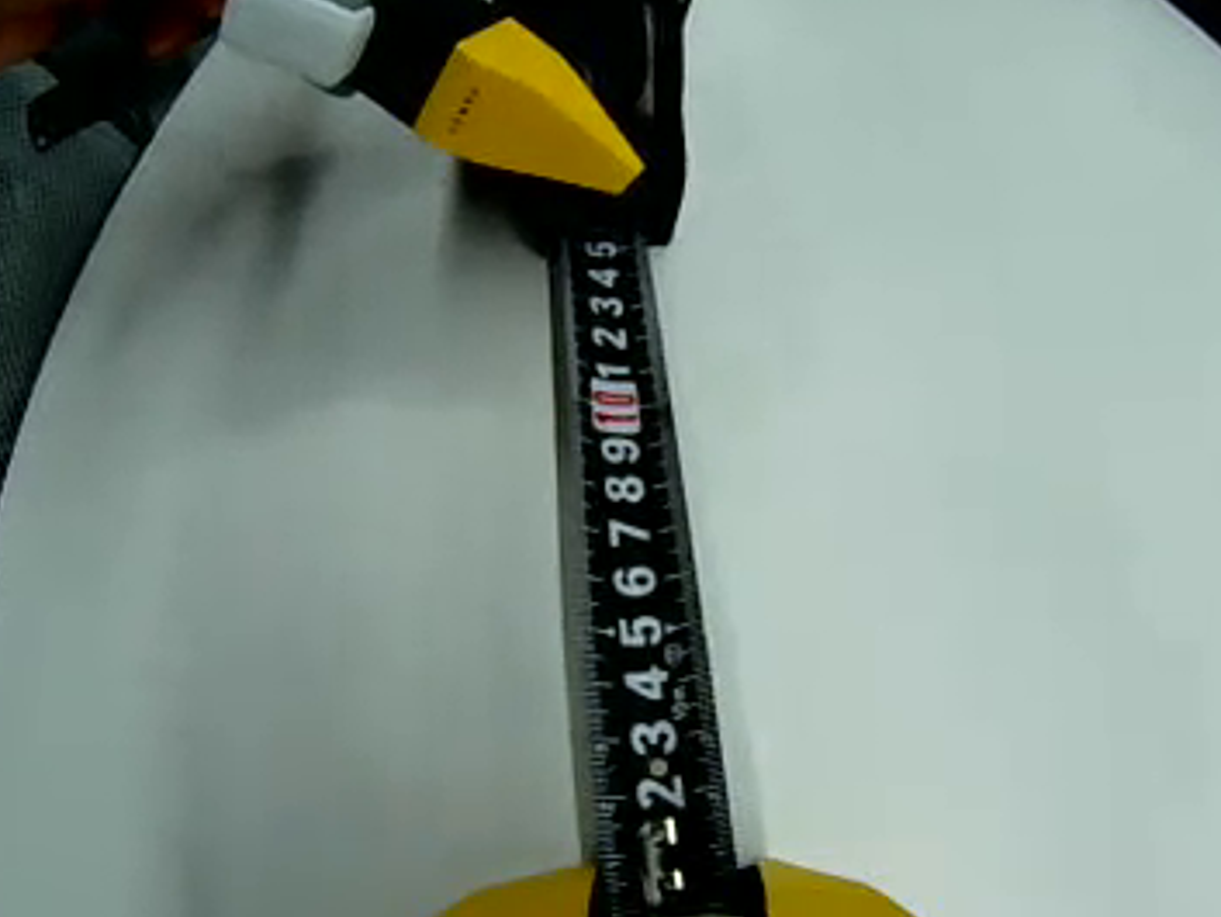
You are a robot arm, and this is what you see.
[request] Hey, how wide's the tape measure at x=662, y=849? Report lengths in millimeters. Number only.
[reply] 21
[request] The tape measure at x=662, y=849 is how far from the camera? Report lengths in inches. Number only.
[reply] 4.0
